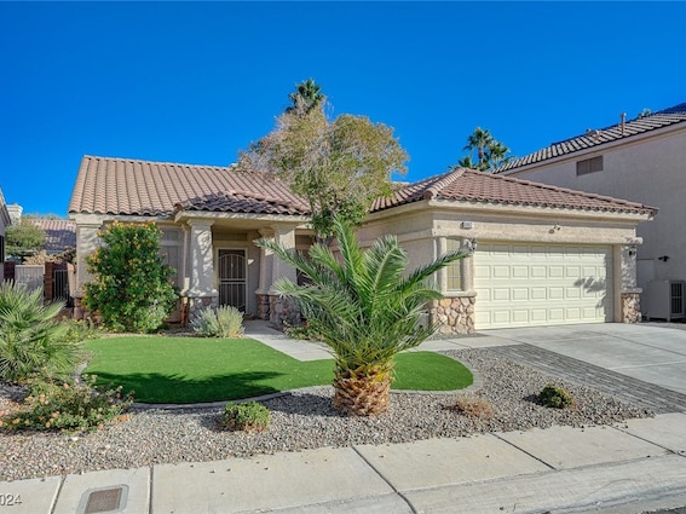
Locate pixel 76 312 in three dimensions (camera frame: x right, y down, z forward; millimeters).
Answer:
(-7604, 1588, 14581)

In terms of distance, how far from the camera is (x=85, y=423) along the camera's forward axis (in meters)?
5.82

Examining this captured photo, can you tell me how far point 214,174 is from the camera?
65.2ft

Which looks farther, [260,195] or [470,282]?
[260,195]

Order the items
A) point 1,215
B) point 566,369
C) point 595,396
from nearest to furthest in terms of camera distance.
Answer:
1. point 595,396
2. point 566,369
3. point 1,215

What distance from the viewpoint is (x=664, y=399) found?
791cm

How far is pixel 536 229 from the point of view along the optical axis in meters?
14.7

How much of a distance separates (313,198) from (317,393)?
7.08 m

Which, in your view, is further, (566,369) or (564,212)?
(564,212)

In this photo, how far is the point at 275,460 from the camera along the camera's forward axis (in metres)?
5.36

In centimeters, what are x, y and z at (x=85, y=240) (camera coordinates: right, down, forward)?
(-729, -48, 1444)

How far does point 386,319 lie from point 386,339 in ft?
0.86

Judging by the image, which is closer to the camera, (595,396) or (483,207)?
(595,396)

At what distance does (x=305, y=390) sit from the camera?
25.6 feet

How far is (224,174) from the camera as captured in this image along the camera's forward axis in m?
20.0

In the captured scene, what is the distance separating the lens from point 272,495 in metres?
4.61

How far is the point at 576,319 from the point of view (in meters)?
15.3

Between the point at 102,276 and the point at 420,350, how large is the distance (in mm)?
8559

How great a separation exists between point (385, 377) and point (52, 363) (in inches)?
206

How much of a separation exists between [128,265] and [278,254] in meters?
8.12

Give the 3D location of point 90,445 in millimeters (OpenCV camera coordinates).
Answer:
(-2726, 2034, 5504)

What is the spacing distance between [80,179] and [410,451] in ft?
50.4

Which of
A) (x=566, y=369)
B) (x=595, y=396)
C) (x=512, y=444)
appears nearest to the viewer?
(x=512, y=444)
